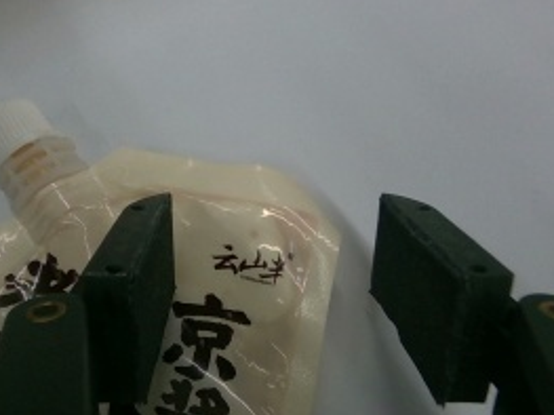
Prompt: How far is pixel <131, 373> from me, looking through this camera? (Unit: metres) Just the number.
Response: 0.067

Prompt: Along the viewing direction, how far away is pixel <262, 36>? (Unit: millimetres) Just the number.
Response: 147

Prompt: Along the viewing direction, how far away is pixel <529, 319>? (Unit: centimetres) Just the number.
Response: 6.4

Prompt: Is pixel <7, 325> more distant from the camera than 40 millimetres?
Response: yes

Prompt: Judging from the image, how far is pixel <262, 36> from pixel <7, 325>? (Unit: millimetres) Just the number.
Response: 118

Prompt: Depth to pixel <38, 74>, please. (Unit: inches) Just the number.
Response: 5.4

